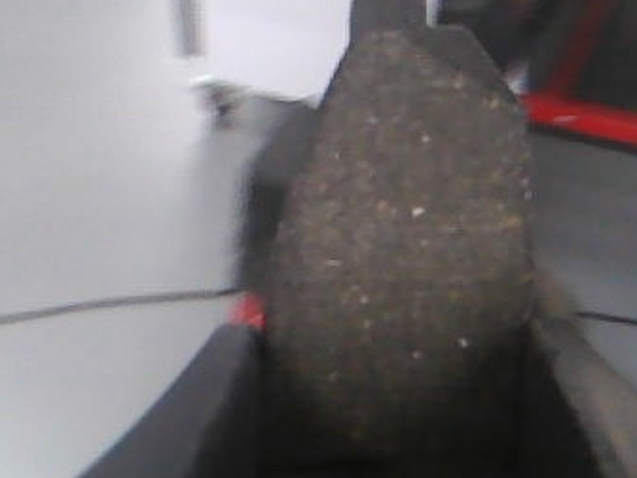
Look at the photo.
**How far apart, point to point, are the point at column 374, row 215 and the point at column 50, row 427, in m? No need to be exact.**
1.3

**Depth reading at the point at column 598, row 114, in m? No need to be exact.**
1.7

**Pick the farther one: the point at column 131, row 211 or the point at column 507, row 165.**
point at column 131, row 211

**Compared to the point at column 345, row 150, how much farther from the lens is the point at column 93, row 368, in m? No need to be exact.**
1.3

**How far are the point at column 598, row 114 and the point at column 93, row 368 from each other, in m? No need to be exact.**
1.0

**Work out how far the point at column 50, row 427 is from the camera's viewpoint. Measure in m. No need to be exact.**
1.4

